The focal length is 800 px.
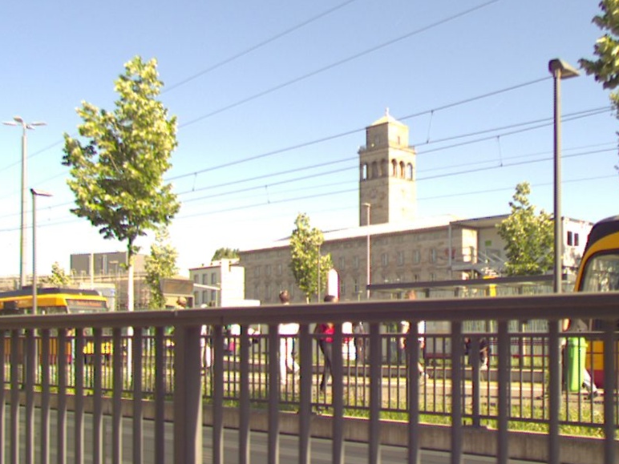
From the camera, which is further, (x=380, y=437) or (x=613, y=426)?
(x=380, y=437)

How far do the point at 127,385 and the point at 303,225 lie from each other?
20.6m

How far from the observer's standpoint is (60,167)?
1538 cm

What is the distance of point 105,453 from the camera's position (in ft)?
41.4

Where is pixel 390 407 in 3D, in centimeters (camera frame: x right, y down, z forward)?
(106, 223, 1024)

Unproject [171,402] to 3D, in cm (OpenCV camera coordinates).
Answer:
(-221, 267, 1272)

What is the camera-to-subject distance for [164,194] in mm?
14847

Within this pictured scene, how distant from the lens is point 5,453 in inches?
578

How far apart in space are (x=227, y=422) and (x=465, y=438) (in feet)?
12.5

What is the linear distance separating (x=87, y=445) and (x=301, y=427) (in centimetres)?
485

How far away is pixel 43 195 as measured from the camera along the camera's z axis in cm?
2039

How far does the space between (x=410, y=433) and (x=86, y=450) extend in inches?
255

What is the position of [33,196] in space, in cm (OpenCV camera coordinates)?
(-683, -81, 2024)

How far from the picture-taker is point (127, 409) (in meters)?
12.4

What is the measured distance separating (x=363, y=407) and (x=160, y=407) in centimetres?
302

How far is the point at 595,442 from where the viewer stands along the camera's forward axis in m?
7.24

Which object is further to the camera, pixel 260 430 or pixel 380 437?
pixel 260 430

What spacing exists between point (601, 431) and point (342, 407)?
311cm

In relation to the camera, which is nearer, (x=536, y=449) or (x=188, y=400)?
(x=536, y=449)

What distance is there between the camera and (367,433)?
29.7 ft

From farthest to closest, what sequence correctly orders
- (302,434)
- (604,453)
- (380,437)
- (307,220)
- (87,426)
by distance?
(307,220) → (87,426) → (302,434) → (380,437) → (604,453)

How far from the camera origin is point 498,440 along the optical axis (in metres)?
7.91

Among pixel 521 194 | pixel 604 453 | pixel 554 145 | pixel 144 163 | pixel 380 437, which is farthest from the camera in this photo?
pixel 521 194
